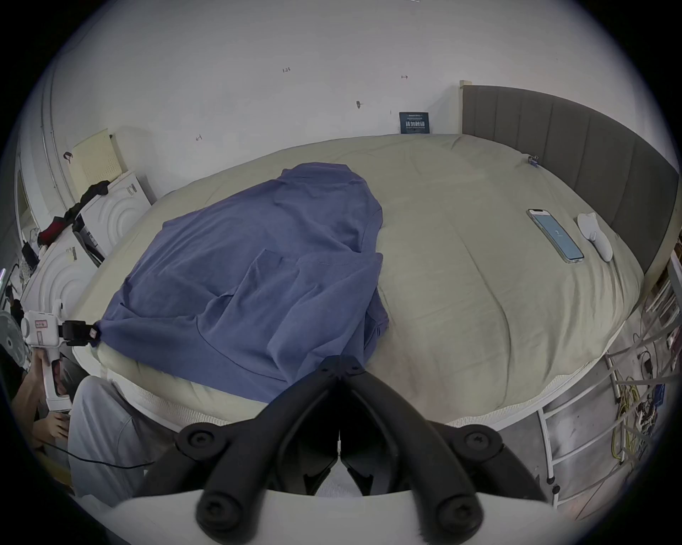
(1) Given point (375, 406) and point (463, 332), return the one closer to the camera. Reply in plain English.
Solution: Point (375, 406) sits closer.
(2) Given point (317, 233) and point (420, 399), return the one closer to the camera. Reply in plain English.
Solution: Point (420, 399) sits closer.
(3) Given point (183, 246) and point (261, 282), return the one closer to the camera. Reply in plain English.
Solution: Point (261, 282) sits closer.
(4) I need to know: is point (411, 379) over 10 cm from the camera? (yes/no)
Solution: Yes.
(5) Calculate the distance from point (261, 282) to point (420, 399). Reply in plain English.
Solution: Roughly 21.0 cm.
